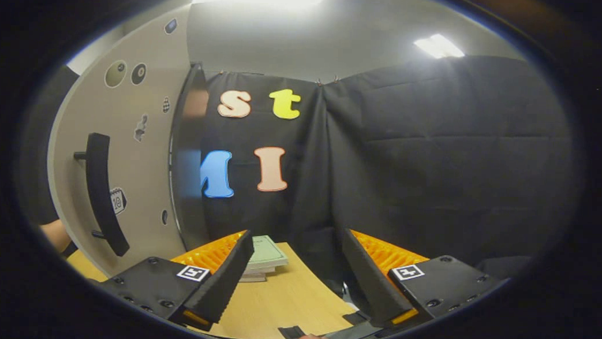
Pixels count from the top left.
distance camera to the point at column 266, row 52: 100.1 cm.
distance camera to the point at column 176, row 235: 35.2 cm.
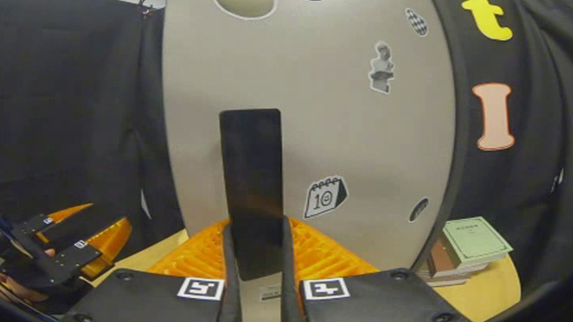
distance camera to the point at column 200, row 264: 8.8 cm.
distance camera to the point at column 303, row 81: 15.0 cm.
